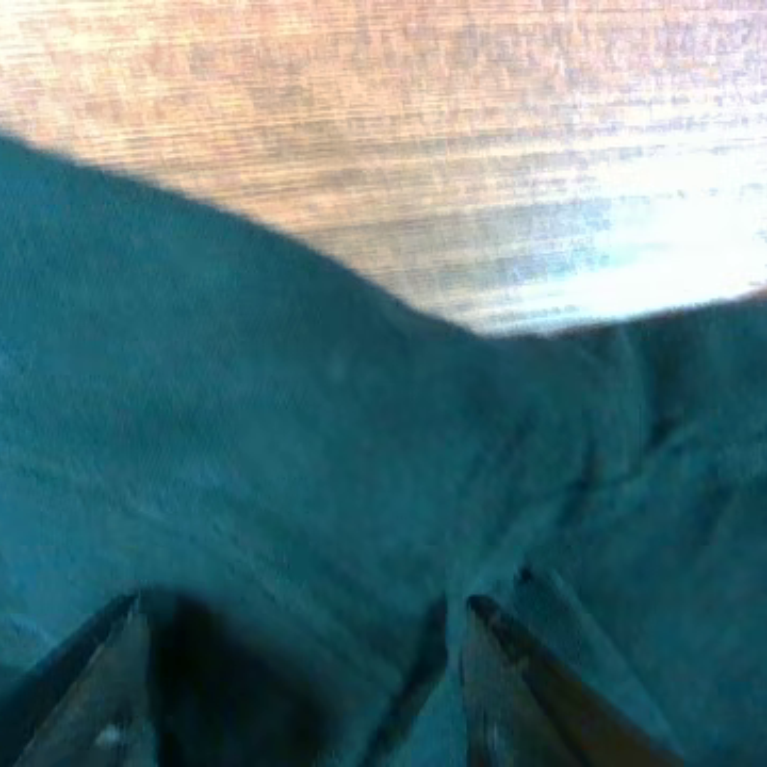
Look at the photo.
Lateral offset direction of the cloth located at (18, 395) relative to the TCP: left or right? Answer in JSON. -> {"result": "left"}
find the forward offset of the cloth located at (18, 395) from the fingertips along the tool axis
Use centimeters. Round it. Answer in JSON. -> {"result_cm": 2}
